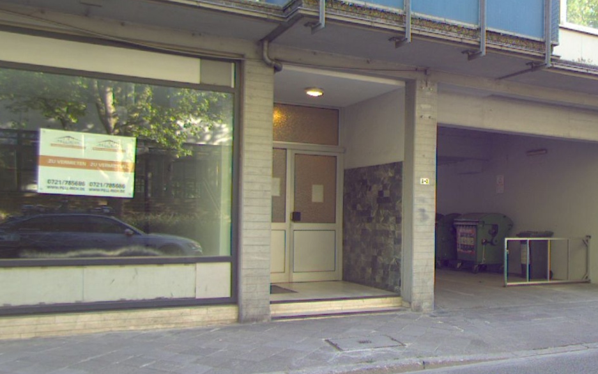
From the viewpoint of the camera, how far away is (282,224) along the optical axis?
36.8 feet

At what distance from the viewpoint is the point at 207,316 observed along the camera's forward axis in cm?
831

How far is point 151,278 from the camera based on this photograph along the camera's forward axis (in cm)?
809

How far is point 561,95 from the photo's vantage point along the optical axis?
10390mm

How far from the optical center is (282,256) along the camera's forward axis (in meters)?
11.2

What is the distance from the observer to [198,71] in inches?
329

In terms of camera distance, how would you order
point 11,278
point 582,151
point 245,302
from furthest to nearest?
point 582,151, point 245,302, point 11,278

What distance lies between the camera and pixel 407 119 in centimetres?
940

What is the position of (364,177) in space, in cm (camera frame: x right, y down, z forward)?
(111, -16, 1055)

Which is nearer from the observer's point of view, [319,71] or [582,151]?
[319,71]

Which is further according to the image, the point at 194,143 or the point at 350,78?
the point at 194,143

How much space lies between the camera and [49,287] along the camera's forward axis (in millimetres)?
7748

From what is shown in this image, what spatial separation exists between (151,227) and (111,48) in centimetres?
811

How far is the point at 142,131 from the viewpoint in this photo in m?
13.8

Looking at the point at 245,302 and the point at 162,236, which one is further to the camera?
the point at 162,236

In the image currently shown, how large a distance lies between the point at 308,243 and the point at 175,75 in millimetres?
4216

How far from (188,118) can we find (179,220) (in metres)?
1.82

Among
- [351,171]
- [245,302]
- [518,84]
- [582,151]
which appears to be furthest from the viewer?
[582,151]

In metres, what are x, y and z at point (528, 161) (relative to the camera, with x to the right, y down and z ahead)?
(5.53, -0.61, 14.56)

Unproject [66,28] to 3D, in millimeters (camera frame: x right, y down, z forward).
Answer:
(-2590, -1721, 7829)

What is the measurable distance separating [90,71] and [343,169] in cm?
481

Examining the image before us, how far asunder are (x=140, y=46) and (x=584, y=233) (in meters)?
9.59

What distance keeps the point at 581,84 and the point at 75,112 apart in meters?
10.3
